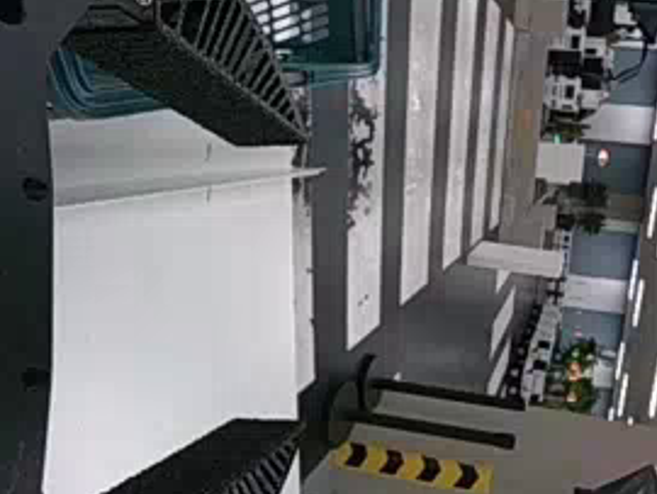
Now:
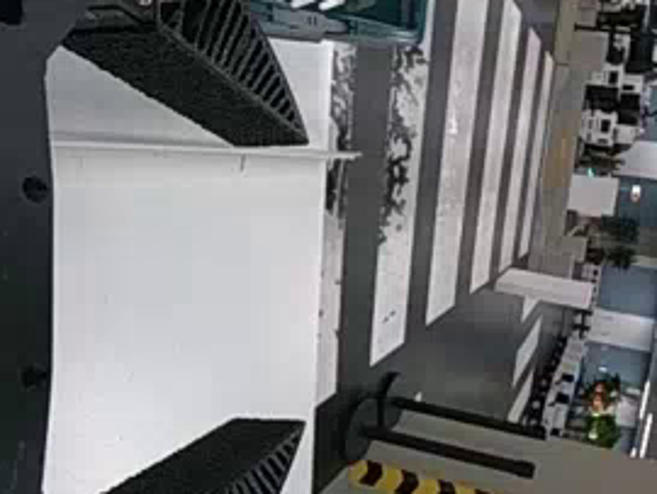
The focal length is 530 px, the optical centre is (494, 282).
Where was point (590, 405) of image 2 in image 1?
[567, 369]
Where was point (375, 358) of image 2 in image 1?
[353, 342]
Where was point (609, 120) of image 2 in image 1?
[573, 85]
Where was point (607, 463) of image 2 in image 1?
[584, 429]
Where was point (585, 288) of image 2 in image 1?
[556, 257]
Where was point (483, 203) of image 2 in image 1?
[450, 178]
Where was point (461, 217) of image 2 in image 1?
[429, 195]
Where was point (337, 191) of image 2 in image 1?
[301, 179]
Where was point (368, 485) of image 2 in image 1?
[354, 466]
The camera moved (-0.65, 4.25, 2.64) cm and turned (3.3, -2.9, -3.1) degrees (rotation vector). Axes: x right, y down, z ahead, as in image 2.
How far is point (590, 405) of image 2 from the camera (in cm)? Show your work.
Match in image 1: (567, 369)
Lens distortion: small
Without the rotation = (567, 369) rotated by (-3.3, 2.9, 3.1) degrees = (590, 406)
Disparity in y = 406 − 405 = 1 px, too small to triangulate
Depth by eye ≈ 1064.2 cm
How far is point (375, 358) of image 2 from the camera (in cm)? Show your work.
Match in image 1: (353, 342)
Lens distortion: small
Without the rotation = (353, 342) rotated by (-3.3, 2.9, 3.1) degrees = (377, 365)
Disparity in y = 365 − 358 = 7 px, too small to triangulate
Depth by eye ≈ 268.1 cm
